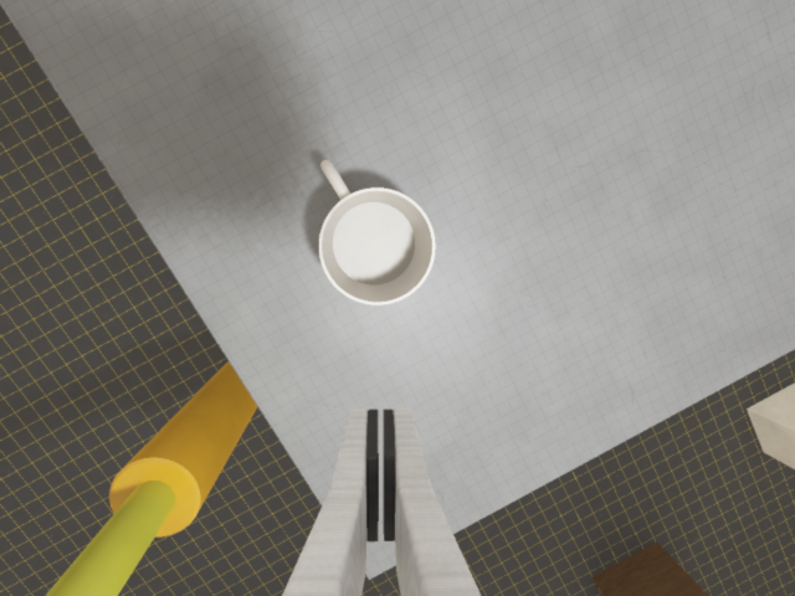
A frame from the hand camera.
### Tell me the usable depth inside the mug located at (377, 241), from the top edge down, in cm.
8.0 centimeters.

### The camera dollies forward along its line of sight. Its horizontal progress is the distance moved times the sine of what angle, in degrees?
10 deg.

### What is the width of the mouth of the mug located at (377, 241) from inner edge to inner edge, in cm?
9.2 centimeters.

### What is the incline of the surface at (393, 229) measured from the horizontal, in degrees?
0 deg.

